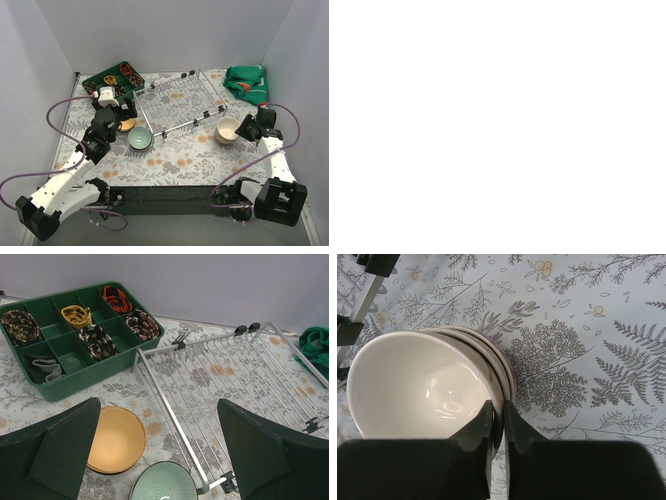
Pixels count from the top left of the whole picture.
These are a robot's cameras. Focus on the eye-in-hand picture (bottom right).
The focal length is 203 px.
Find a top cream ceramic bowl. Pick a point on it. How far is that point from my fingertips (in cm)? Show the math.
Where the fingertips would meet: at (499, 405), depth ≈ 14.9 cm
Top cream ceramic bowl: at (414, 382), depth ≈ 18.1 cm
Ahead = object depth - fingertip depth = 18.1 - 14.9 = 3.2 cm
Right of the fingertips ≈ -7.7 cm
Down from the fingertips ≈ -1.6 cm
Total distance = √(ahead² + right² + down²) = √(3.2² + (-7.7)² + (-1.6)²) = 8.5 cm
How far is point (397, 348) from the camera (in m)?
0.147
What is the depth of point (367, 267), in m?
0.163
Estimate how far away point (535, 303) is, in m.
0.206
